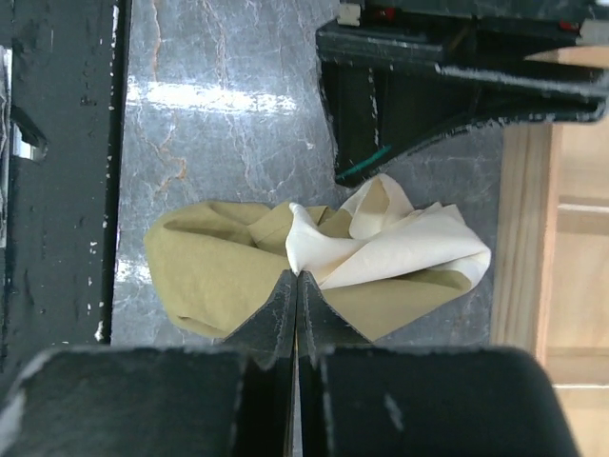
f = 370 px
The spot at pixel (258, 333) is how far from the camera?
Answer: 8.6 centimeters
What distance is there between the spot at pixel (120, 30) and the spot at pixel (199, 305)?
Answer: 18.6 centimeters
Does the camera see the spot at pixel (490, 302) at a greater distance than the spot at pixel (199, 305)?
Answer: Yes
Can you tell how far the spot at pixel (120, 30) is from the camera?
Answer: 24.2 centimeters
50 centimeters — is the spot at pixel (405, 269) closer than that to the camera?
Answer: Yes
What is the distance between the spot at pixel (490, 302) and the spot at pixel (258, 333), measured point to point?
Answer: 24.1 centimeters
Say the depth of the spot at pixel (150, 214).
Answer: 24.9 centimeters
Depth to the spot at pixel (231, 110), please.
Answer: 25.0 centimeters
